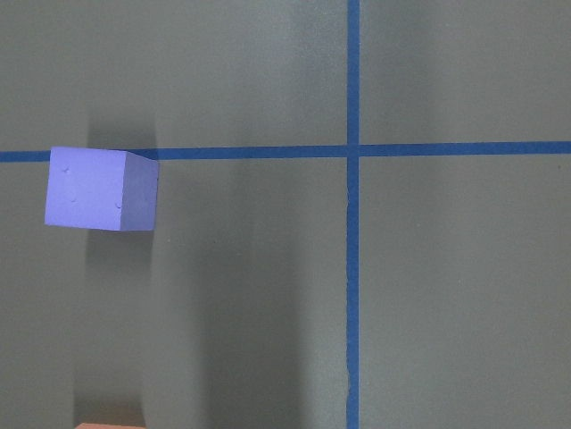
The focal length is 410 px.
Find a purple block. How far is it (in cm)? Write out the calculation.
Location: (100, 189)
Endpoints: (99, 228), (105, 150)
Apparent span = √((105 - 99)² + (228 - 150)²) = 78 px
True span ≈ 5.9 cm
Distance = focal length · true span / apparent span = 410 · 5.9 / 78 = 31.0 cm
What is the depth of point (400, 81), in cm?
35.1
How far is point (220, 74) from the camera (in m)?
0.367
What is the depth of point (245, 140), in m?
0.363
